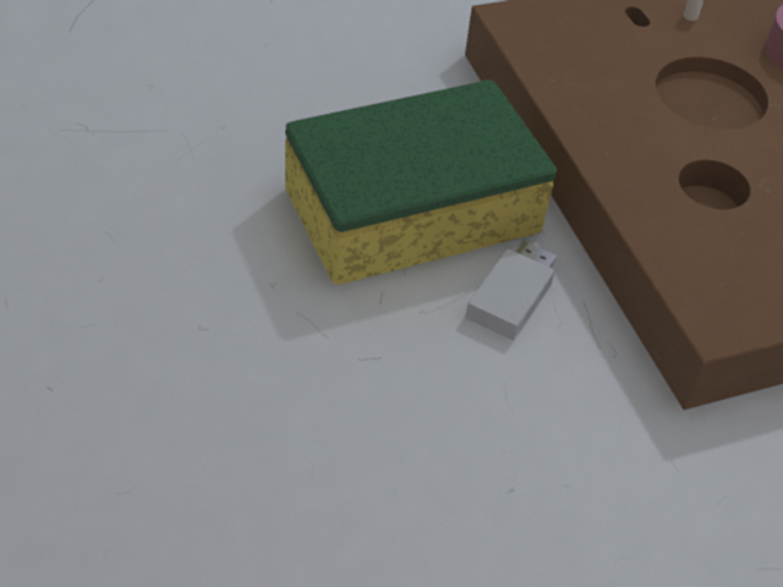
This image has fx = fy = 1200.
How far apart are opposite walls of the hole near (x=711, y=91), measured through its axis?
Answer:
0.047 m
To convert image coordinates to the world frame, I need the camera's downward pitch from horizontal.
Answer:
48 degrees
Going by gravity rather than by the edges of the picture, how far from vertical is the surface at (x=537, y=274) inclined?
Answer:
90 degrees
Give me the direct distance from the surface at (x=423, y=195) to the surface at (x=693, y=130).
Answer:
0.121 m
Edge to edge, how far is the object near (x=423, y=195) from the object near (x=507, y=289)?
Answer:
0.005 m
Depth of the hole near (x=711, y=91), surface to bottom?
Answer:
0.008 m
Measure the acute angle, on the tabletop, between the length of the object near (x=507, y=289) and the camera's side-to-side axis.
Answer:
60 degrees
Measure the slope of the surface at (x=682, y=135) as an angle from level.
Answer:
0 degrees
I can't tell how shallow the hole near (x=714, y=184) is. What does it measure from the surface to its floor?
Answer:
0.014 m
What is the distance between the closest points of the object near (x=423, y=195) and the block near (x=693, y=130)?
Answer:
0.012 m
